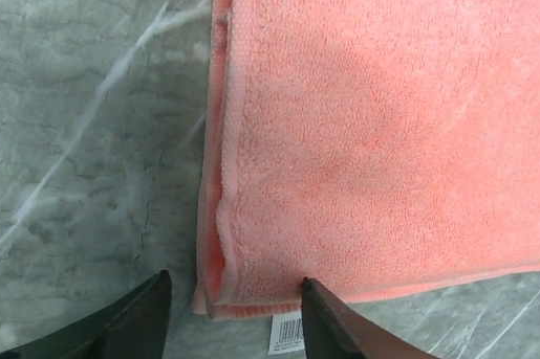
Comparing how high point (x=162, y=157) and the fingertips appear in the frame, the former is higher.
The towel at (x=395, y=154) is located 3 in from the end effector's fingertips.
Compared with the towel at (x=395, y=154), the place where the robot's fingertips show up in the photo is lower.
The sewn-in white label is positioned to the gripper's right.
